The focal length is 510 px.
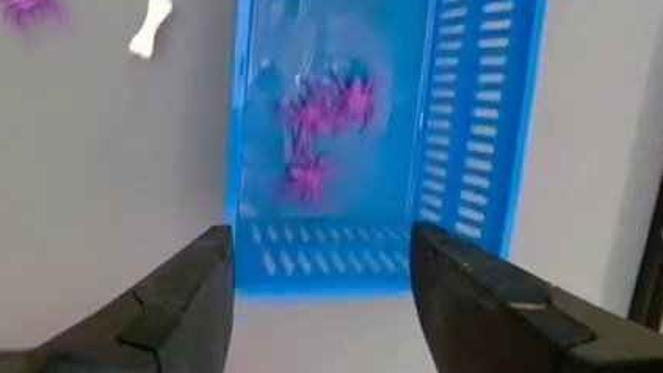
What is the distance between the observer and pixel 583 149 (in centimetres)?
28.4

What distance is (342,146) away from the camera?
23.4 centimetres

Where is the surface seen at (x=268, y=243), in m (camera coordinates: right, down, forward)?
(-0.026, 0.023, 0.210)

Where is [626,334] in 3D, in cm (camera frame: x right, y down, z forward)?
(3.6, 1.8, 6.7)

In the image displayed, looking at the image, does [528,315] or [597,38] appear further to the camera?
[597,38]

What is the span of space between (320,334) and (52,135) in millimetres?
152

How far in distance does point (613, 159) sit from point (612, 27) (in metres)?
0.069

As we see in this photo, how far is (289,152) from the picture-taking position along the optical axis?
22.5cm

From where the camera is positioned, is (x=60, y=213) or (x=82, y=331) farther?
(x=60, y=213)

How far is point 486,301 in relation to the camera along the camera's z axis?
7.8 centimetres

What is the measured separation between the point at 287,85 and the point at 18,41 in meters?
0.108

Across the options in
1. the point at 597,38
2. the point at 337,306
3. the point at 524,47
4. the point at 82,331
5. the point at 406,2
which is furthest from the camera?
the point at 597,38

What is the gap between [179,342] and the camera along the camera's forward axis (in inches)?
2.48

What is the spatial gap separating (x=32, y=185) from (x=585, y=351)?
0.199 metres

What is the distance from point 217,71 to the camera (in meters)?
0.210

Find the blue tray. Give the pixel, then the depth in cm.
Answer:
[383, 93], 23.5 cm

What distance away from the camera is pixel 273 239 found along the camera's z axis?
0.703 feet

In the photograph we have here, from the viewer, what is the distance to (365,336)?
0.261 m
